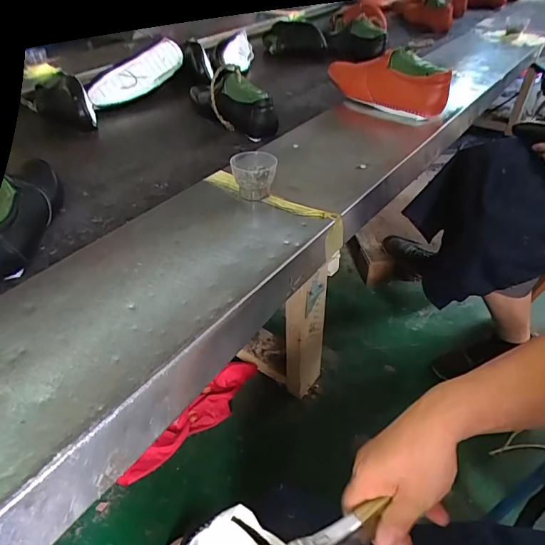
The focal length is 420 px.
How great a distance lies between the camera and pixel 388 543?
0.345 m

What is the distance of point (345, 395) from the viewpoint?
114.6 cm

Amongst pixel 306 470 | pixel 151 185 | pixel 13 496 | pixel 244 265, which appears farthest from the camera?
pixel 306 470

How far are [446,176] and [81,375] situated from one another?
98.1cm

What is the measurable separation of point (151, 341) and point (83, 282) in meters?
0.119

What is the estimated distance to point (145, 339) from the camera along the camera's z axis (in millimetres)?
409

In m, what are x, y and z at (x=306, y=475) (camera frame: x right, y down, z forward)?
(0.083, 0.500, 1.023)

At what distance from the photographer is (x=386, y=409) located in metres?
1.125

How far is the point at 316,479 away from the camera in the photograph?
3.352ft

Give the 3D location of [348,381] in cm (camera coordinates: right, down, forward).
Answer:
(21.5, 31.0, 117.6)

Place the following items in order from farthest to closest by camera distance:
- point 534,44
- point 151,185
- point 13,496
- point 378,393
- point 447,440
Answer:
point 534,44 → point 378,393 → point 151,185 → point 447,440 → point 13,496

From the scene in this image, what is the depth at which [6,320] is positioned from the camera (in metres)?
0.426

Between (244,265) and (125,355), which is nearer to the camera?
(125,355)

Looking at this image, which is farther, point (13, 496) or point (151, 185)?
point (151, 185)

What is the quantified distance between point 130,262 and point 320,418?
79.4 centimetres

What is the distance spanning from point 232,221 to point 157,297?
0.170 m

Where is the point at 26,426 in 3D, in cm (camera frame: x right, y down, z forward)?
(-20.1, 12.7, 34.0)

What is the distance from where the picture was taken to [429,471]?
0.337 m

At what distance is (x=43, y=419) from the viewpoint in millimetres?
346

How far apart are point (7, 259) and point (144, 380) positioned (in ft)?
0.966

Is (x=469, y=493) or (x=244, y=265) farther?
(x=469, y=493)

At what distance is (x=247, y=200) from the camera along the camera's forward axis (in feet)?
1.909

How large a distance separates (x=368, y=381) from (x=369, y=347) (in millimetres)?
114
